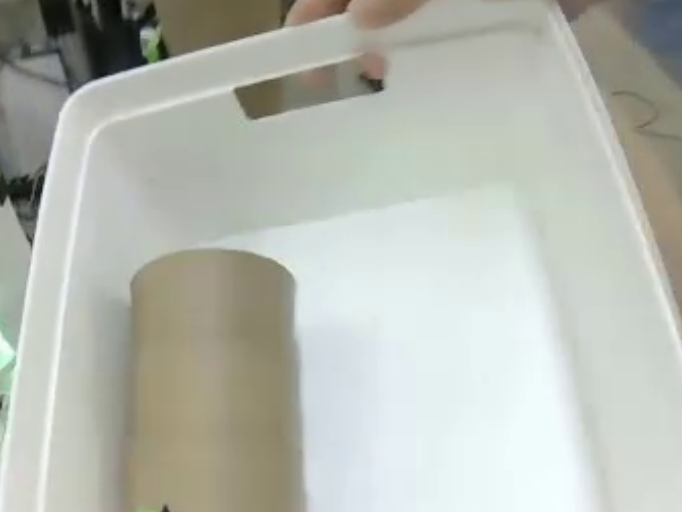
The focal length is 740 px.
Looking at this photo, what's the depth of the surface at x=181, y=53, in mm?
416 millimetres.
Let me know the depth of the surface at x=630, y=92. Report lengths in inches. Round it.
Its depth is about 104 inches.
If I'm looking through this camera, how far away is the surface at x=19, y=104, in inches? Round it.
About 81 inches from the camera.
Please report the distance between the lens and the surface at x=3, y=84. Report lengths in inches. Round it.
The camera is 80 inches from the surface at x=3, y=84.
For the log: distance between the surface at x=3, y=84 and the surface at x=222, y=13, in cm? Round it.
I get 193 centimetres.
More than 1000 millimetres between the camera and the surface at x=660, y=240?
no
